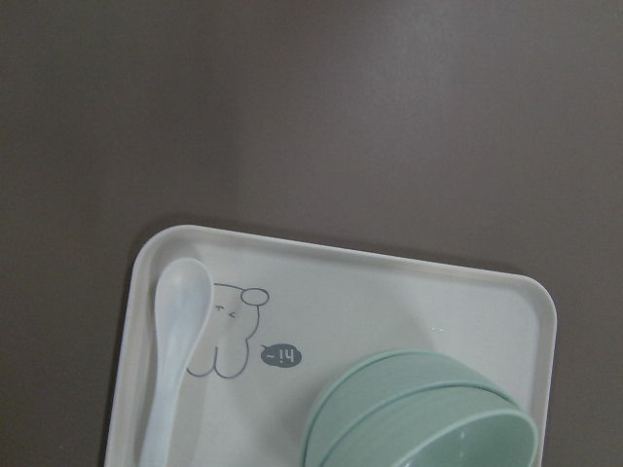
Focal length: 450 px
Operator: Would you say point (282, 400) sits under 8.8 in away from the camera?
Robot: no
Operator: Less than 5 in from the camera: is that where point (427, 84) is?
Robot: no
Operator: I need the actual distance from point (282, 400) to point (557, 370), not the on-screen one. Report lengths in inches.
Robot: 8.6 in
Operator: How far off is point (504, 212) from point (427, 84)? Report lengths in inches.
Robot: 4.5 in
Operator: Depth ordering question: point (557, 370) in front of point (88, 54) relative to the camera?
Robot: no
